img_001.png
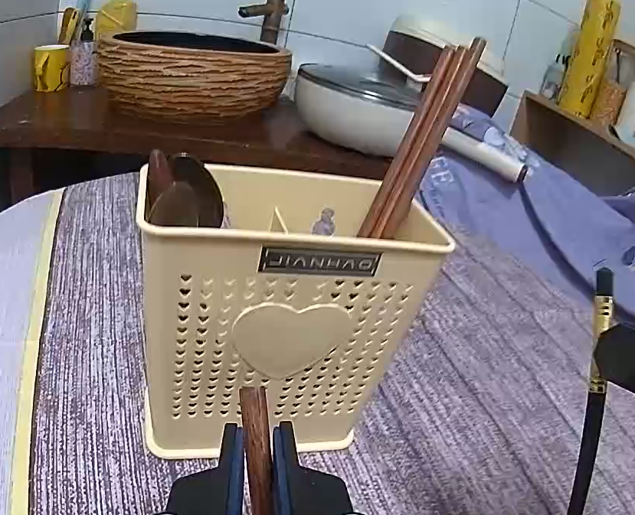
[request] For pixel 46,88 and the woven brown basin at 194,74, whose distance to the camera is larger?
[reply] The more distant is pixel 46,88.
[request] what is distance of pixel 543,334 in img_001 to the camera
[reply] About 473 mm from the camera.
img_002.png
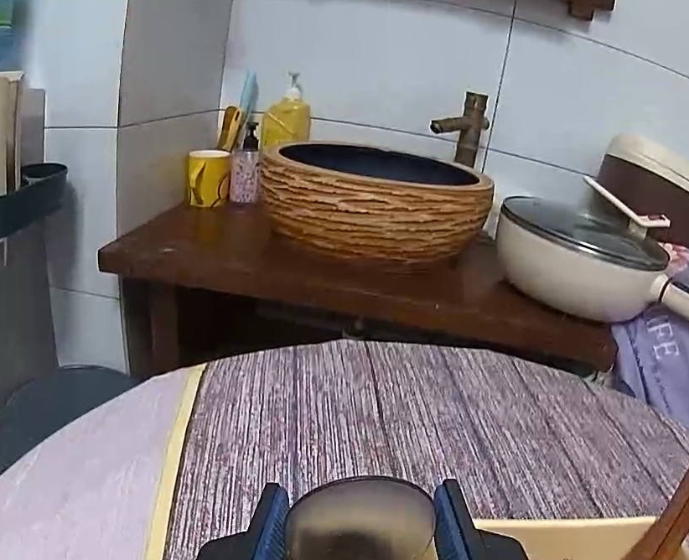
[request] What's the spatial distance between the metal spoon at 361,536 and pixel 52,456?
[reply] Roughly 331 mm in a straight line.
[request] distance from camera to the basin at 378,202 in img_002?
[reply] That's 688 mm.
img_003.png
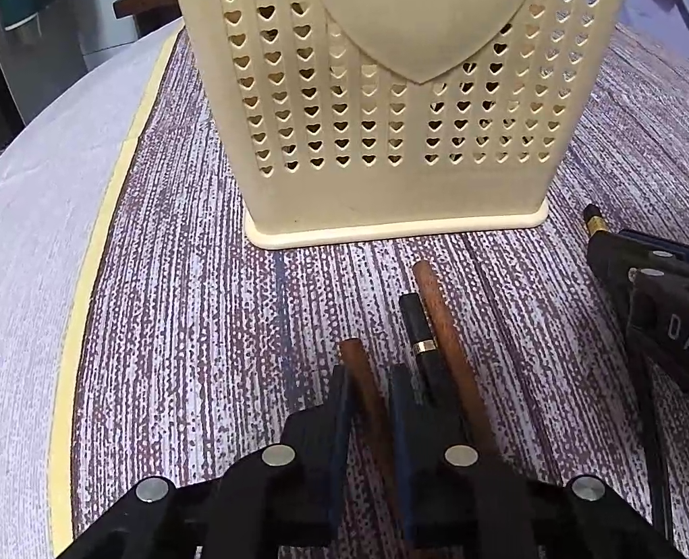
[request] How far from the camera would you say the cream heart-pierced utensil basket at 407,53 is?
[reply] The depth is 102 mm.
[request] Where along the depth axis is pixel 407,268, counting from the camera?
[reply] Its depth is about 158 mm.
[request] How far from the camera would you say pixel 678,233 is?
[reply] Around 159 mm.
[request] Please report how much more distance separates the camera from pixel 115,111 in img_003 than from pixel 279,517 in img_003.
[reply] Roughly 180 mm.
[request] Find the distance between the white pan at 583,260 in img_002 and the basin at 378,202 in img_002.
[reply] Roughly 289 mm.
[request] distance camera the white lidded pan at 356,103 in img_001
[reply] The white lidded pan at 356,103 in img_001 sits about 772 mm away.
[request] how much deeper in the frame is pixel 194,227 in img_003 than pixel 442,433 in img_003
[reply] That's about 88 mm.
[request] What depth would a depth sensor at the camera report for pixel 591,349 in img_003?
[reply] Its depth is about 131 mm.
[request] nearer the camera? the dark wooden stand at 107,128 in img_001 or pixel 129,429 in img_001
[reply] The closer one is pixel 129,429 in img_001.
